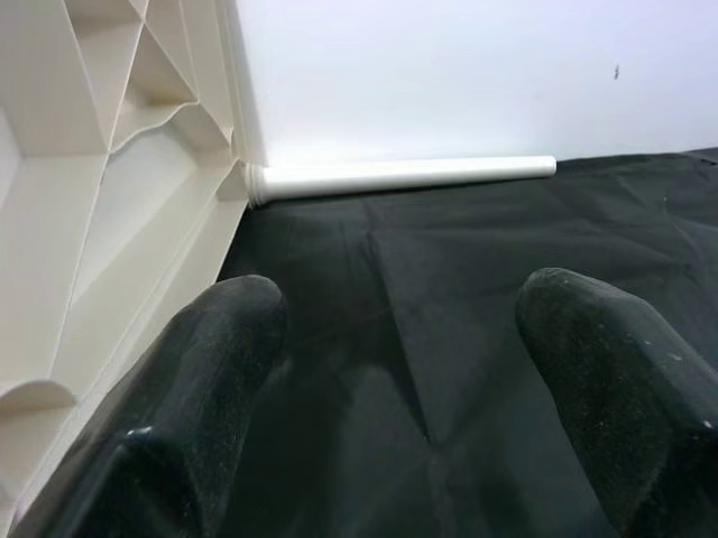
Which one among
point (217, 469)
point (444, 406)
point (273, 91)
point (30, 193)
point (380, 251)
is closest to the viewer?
point (217, 469)

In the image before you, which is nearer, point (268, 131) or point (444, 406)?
point (444, 406)

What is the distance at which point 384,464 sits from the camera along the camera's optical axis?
0.218 m

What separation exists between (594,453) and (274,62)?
0.555 metres

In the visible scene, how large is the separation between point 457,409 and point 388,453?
47mm

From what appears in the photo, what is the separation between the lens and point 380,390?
26.4cm

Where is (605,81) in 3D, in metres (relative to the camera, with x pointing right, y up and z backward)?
(0.320, 0.247, -0.602)

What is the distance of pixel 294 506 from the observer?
0.658ft

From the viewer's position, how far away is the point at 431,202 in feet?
1.705

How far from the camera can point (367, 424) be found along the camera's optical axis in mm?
241

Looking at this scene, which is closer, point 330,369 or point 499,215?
point 330,369

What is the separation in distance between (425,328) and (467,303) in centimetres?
4.7

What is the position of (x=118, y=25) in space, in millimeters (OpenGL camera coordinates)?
(-124, 122, -228)

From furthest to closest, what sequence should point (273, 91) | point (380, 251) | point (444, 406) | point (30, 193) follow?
point (273, 91)
point (380, 251)
point (444, 406)
point (30, 193)

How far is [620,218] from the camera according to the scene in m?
0.481

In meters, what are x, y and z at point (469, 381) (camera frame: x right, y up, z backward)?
(0.061, -0.067, -0.265)

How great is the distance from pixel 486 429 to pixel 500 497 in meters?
0.038

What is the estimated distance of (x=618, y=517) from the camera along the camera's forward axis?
0.066 meters

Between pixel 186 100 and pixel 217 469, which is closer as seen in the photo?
pixel 217 469

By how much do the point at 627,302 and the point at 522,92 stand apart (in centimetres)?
59.3

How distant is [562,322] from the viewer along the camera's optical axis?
0.267ft

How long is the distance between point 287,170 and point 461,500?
44.0 centimetres

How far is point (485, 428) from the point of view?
0.765 ft
